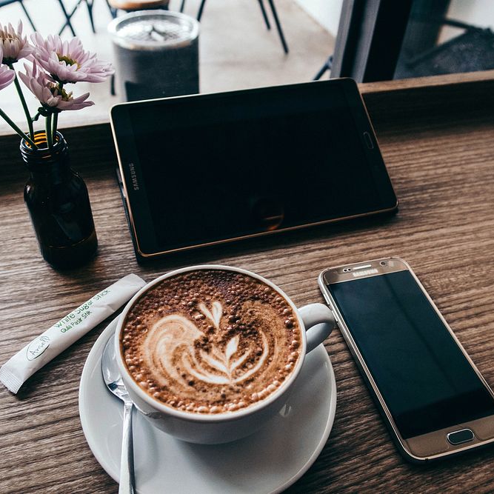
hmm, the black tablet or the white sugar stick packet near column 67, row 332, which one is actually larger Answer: Of the black tablet and the white sugar stick packet near column 67, row 332, the bigger one in real life is the black tablet.
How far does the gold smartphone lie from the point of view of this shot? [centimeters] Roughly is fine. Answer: From the lens, the gold smartphone is about 40 cm away.
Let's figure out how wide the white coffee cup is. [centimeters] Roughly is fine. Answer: In reality, the white coffee cup is 11 cm wide.
